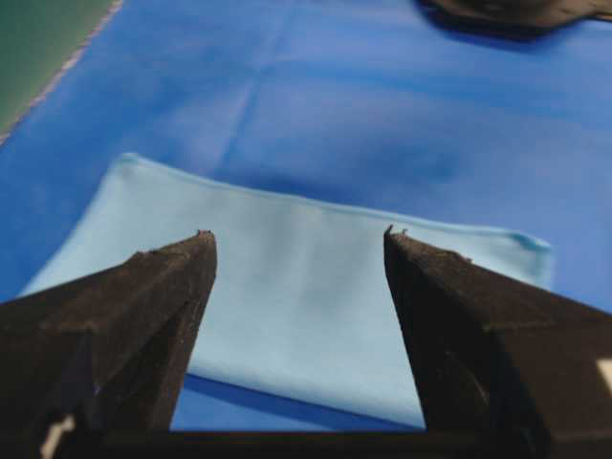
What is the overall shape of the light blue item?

Roughly rectangular

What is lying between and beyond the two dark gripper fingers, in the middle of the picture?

It is a piece of cloth that looks like a towel.

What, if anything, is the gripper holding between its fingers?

Nothing, it looks open

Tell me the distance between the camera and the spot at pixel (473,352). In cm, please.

Somewhere near 10.0 cm.

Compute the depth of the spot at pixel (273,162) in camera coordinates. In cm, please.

Close to 45.5 cm.

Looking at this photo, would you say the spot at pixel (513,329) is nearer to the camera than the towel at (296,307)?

Yes.

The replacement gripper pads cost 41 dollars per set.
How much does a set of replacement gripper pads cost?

A set costs 41 dollars.

